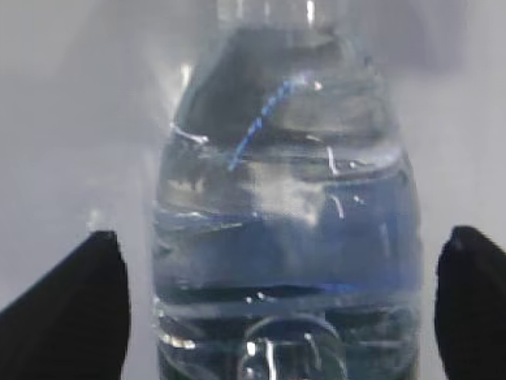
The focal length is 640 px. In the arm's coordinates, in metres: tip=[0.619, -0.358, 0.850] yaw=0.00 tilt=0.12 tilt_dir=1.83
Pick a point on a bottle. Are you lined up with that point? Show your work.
Bottle: pixel (299, 358)
Going straight down, the gripper lands at: (282, 171)
Offset right in the picture: about 0.004 m
Offset up in the picture: about -0.023 m
Picture right, in the arm's axes = (cos(yaw), sin(yaw)) = (cos(0.00), sin(0.00)) = (1.000, 0.000)
Picture up, in the arm's axes = (-sin(yaw), cos(yaw)) = (0.000, 1.000)
Move = offset right * picture right + offset up * picture up = 0.004 * (1.000, 0.000) + (-0.023) * (0.000, 1.000) = (0.004, -0.023) m
Goal = tip + move = (0.619, -0.358) + (0.004, -0.023) = (0.623, -0.381) m
Distance to move = sqrt(0.004^2 + (-0.023)^2) = 0.023 m
Lined up (within 0.02 m)? 0.023 >= 0.02, so no
